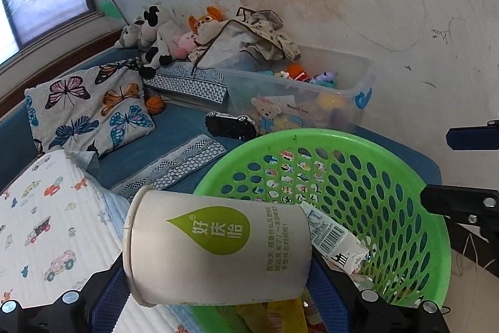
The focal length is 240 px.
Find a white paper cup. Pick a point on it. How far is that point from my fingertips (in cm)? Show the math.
Where the fingertips would meet: pixel (217, 247), depth ≈ 13.1 cm
White paper cup: pixel (214, 245), depth ≈ 9.6 cm
Ahead = object depth − fingertip depth = 9.6 − 13.1 = -3.5 cm
Right of the fingertips ≈ -0.1 cm
Down from the fingertips ≈ -1.0 cm
Straight-line distance = √(ahead² + right² + down²) = √((-3.5)² + (-0.1)² + (-1.0)²) = 3.6 cm
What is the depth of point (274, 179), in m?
0.308
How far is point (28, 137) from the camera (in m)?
0.834
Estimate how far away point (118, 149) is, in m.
0.928
